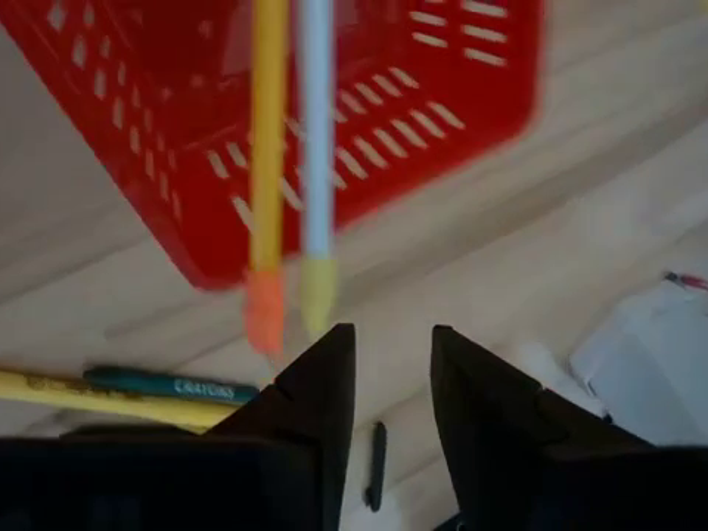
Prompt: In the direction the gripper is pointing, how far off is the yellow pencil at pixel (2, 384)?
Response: 5.1 cm

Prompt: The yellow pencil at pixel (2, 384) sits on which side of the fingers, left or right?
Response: left

